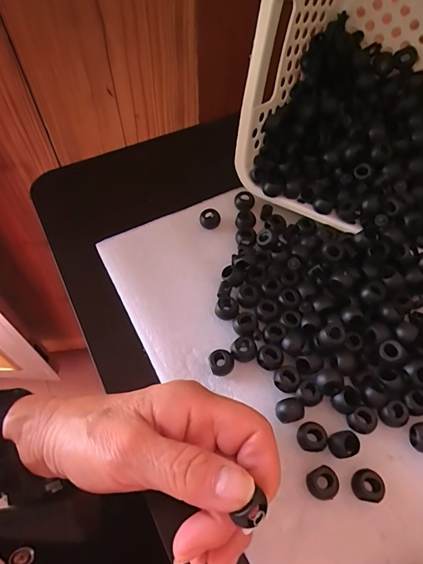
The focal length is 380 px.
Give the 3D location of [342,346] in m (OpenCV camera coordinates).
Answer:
(0.086, 0.043, 0.252)

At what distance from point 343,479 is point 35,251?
0.627 m

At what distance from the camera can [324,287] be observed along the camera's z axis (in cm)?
28.8

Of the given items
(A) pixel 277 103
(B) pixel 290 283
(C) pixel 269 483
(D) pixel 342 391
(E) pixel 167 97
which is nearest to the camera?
(C) pixel 269 483

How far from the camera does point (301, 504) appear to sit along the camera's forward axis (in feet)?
0.726

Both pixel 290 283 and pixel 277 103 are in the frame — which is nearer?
pixel 290 283

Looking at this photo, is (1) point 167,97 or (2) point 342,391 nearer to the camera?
(2) point 342,391

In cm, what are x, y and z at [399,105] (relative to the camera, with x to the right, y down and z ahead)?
(15.7, -14.8, 32.2)

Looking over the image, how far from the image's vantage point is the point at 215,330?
280 millimetres

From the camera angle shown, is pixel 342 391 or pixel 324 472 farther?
pixel 342 391

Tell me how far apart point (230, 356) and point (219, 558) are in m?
0.113

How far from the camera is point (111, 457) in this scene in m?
0.172

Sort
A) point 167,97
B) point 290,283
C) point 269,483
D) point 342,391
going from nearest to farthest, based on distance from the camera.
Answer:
point 269,483 → point 342,391 → point 290,283 → point 167,97

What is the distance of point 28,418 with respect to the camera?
0.208 m

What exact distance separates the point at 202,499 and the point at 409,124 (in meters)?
0.317

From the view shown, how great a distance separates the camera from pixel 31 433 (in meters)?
0.204

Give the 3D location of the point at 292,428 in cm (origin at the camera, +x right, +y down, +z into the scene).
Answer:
(5.1, 9.2, 24.2)

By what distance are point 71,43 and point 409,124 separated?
360 millimetres

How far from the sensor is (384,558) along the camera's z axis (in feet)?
0.687

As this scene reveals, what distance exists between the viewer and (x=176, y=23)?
1.390 feet

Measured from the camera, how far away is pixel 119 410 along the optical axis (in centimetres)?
19.2

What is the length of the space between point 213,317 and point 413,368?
13.6 centimetres

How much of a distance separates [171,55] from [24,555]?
20.38 inches
